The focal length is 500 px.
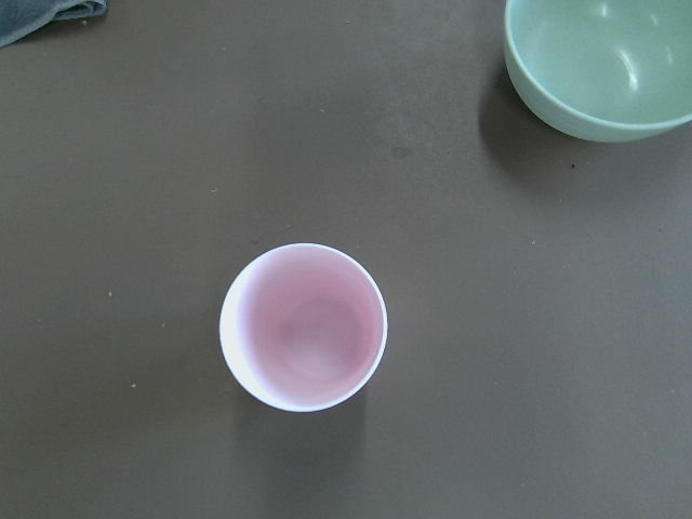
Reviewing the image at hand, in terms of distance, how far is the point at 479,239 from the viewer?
317 mm

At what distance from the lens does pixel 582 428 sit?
28.8 centimetres

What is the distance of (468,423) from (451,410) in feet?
0.04

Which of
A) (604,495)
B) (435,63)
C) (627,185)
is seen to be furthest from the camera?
(435,63)

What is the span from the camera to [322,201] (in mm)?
329

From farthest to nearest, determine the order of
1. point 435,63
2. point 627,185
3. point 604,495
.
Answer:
point 435,63
point 627,185
point 604,495

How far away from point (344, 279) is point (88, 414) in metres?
0.18

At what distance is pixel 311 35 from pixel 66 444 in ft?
1.03

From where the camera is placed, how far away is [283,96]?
13.72 inches

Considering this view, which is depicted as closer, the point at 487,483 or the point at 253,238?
the point at 487,483

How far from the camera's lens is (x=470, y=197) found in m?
0.32

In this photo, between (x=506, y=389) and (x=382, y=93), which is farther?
(x=382, y=93)

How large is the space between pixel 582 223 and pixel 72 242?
0.33 metres

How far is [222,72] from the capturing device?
1.166 ft

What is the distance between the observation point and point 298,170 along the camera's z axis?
335 millimetres

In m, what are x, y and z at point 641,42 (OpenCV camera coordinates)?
(0.190, -0.139, 0.322)

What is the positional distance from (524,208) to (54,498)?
1.109ft

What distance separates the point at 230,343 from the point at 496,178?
19.9 centimetres

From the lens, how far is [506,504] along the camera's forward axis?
0.28 meters

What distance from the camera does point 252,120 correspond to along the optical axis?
346 mm

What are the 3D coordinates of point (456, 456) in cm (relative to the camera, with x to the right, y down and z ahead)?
(6.3, 11.5, 28.8)

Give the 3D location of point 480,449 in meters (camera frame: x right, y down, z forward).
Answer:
(0.077, 0.111, 0.289)

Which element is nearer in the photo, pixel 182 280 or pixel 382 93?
pixel 182 280
